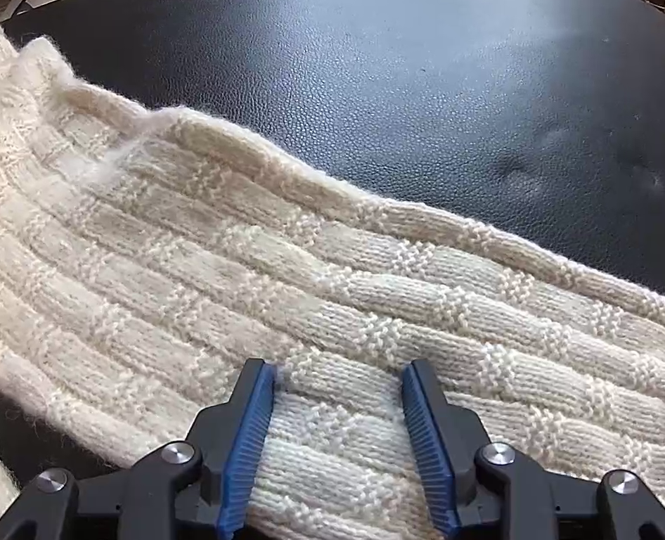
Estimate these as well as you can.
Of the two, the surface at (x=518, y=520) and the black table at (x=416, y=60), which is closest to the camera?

The surface at (x=518, y=520).

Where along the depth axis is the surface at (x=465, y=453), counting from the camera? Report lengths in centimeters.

Approximately 8.4 cm.

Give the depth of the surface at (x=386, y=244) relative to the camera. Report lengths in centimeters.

Approximately 15.1 cm.

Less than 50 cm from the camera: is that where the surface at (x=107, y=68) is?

Yes.

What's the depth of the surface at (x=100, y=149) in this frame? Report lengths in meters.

Approximately 0.171 m.

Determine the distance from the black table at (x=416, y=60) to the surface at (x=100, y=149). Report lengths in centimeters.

Approximately 17.6 cm.

